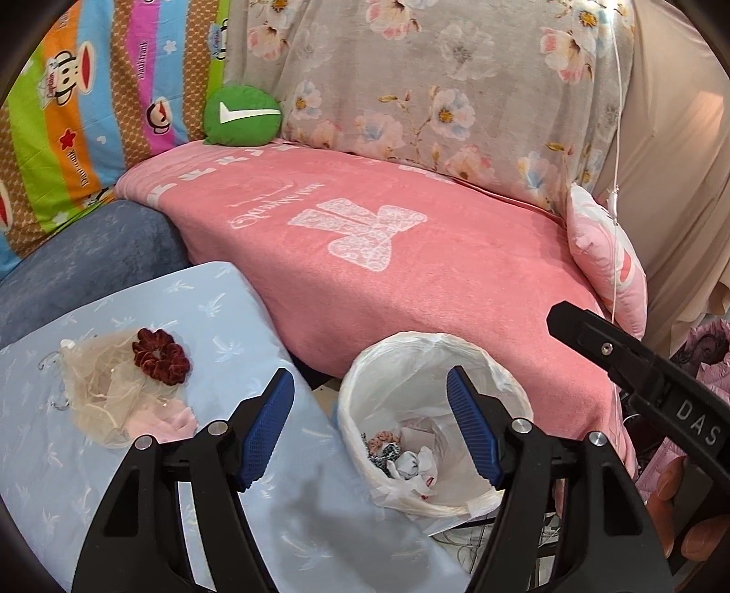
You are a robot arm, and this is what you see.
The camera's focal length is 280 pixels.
Distance from camera to the leopard-print scrunchie located at (386, 454): does it exceed 91 cm? Answer: Nope
For this image, determine the depth of the pink pillow located at (607, 269). Roughly is fine. Answer: Around 47 cm.
I'd like the distance from the camera to the white bin located at (511, 388). Roughly is fine. Answer: Roughly 34 cm from the viewpoint.
the depth at the pink blanket located at (411, 283)? Roughly is fine. Answer: Looks like 43 cm.
Camera-to-dark red scrunchie located at (160, 356) range? Roughly is fine. Answer: Its depth is about 26 cm.
Tell me the distance from the viewpoint to the green round cushion located at (242, 117). Roughly is fine. Answer: The green round cushion located at (242, 117) sits about 89 cm away.
Is it the case that point (460, 455) is closer to the camera than point (534, 225)? Answer: Yep
Work out how far point (394, 356) is from the camera's viewpoint. Roughly is fine. Answer: Approximately 38 cm.
